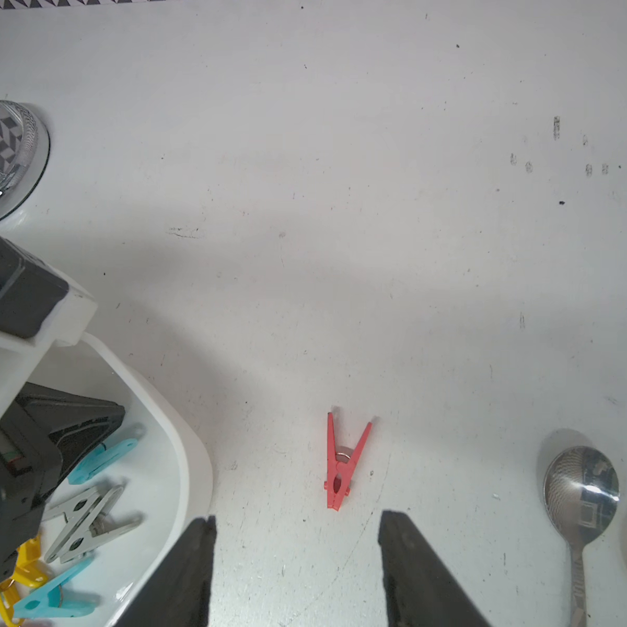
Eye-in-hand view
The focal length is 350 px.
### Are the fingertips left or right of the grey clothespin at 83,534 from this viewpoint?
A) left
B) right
B) right

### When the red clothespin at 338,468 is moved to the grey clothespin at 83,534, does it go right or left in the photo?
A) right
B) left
B) left

